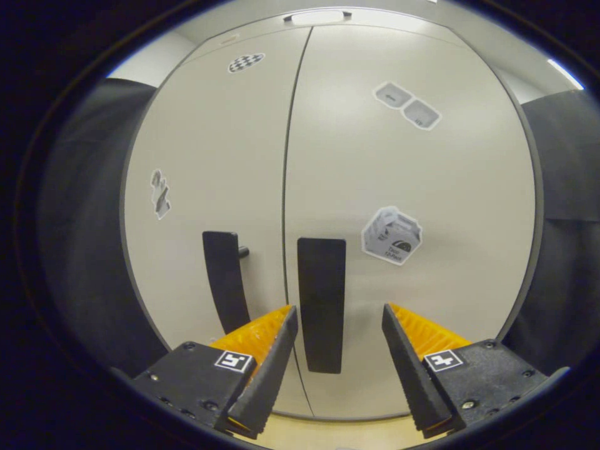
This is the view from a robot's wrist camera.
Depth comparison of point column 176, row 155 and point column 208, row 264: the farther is point column 176, row 155.
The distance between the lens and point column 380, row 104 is 13.2 cm.
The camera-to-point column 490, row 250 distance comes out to 11.7 cm.
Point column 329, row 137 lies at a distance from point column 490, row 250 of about 18.4 cm.
